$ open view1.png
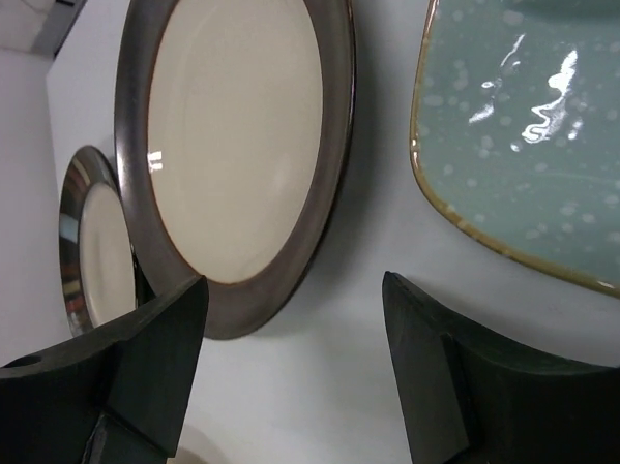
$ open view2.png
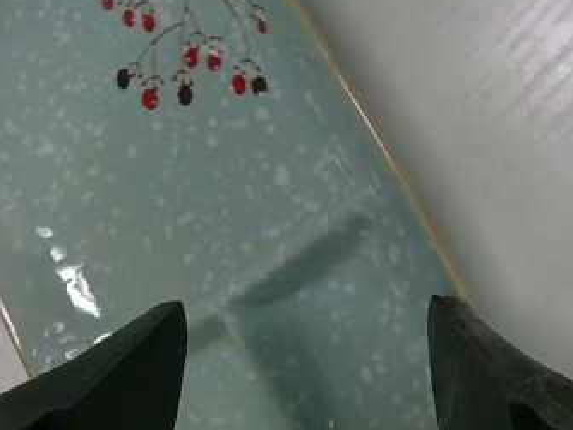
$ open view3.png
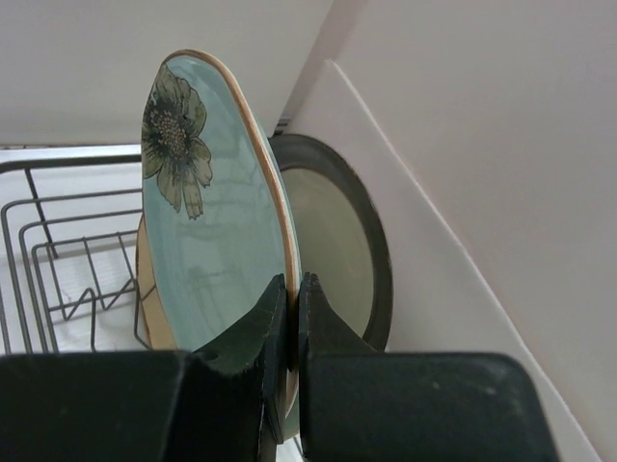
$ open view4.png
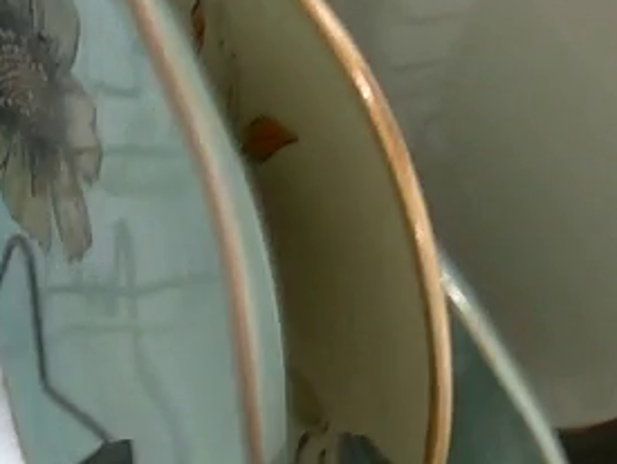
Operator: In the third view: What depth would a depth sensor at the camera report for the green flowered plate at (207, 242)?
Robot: Approx. 20.1 cm
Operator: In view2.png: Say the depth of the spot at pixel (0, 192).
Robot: Approx. 22.0 cm
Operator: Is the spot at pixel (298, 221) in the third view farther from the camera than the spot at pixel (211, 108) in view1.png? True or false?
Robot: True
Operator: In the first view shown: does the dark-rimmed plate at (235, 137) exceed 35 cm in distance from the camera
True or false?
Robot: False
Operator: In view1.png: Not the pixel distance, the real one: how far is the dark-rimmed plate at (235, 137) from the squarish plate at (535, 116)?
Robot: Approx. 15.8 cm
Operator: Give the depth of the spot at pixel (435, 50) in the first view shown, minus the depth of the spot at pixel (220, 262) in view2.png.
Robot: -6.3 cm
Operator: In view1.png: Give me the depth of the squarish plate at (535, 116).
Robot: Approx. 11.4 cm
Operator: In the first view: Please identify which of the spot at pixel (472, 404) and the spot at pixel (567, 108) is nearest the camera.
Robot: The spot at pixel (472, 404)
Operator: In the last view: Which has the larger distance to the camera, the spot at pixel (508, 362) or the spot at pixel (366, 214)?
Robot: The spot at pixel (508, 362)
